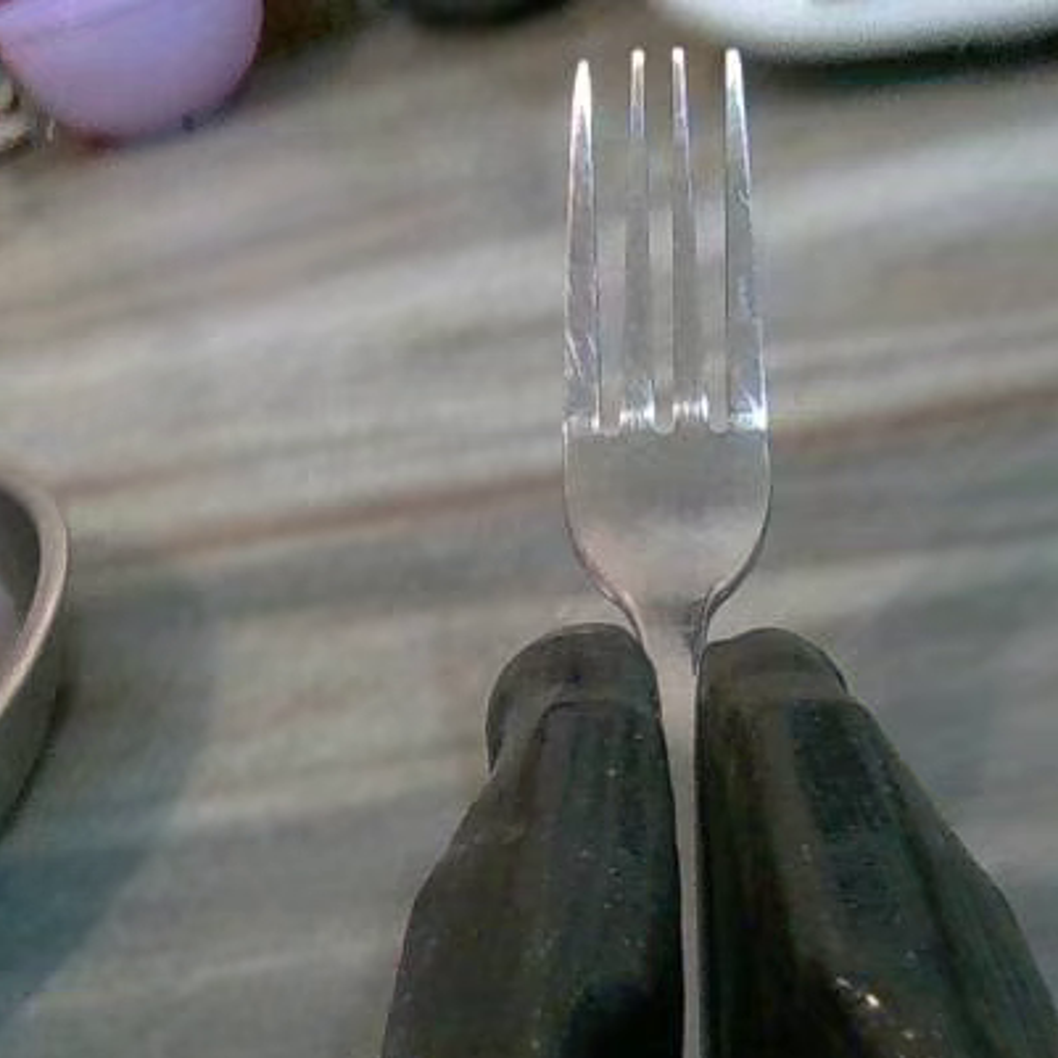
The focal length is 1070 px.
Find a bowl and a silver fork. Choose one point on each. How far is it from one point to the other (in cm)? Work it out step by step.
Bowl: at (120, 67), depth ~ 46.6 cm
Silver fork: at (671, 486), depth ~ 11.9 cm
Gap in the image plane ~ 30.5 cm
Depth gap = 46.6 - 11.9 = 34.7 cm
Straight-line distance = sqrt(gap in the image plane**2 + depth gap**2) = sqrt(30.5**2 + 34.7**2) = 46.2 cm
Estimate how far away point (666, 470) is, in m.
0.120
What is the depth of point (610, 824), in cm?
6.8
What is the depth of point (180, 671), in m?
0.191
